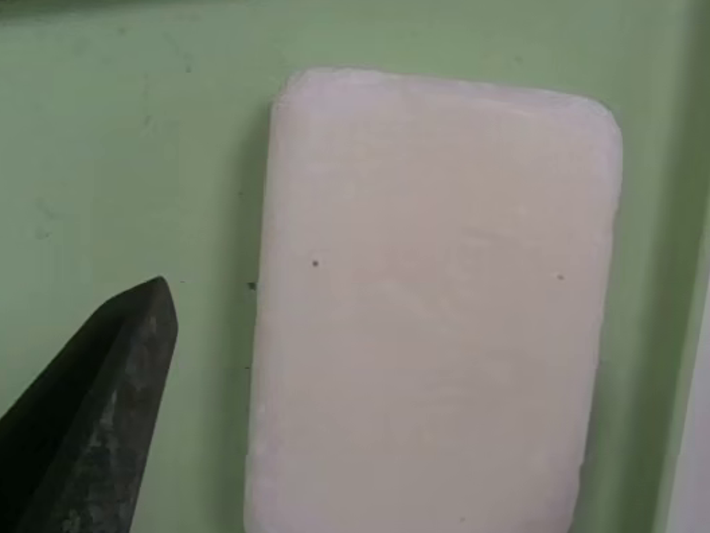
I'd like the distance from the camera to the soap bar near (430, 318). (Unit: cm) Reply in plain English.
The depth of the soap bar near (430, 318) is 14.6 cm.
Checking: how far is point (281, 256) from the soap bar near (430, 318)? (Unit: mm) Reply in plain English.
The actual distance between point (281, 256) and the soap bar near (430, 318) is close to 27 mm.
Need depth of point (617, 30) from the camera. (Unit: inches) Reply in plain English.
The distance between the lens and point (617, 30) is 6.6 in.
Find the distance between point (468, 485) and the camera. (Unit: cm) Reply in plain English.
The distance between the lens and point (468, 485) is 14.9 cm.
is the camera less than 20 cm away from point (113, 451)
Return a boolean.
True
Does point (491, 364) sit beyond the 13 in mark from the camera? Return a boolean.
False
